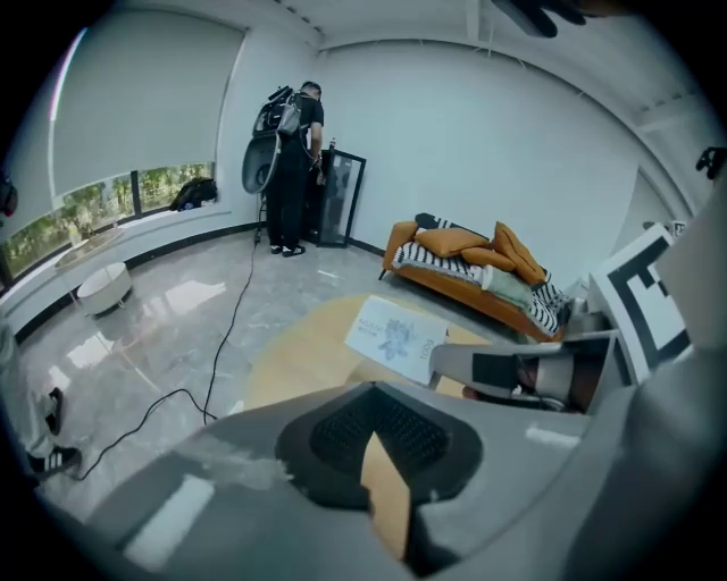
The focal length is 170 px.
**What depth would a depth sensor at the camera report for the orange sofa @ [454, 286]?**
Approximately 119 centimetres.

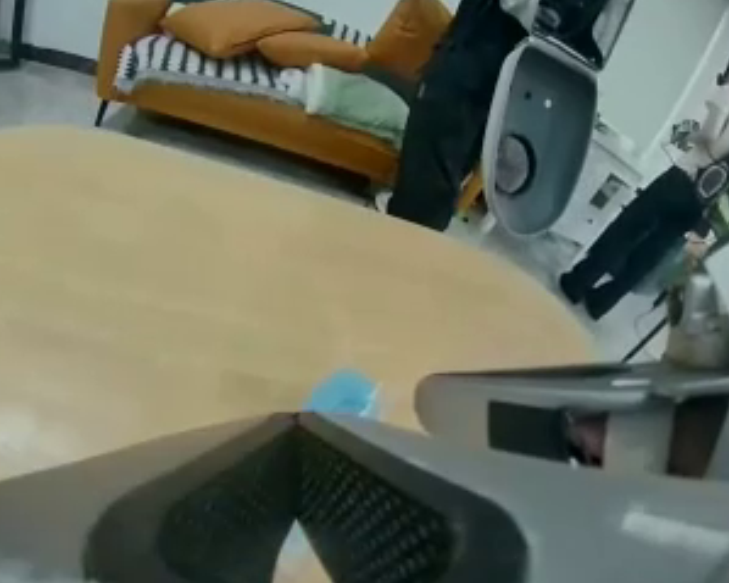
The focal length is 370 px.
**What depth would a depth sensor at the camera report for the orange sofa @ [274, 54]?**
Approximately 110 centimetres.

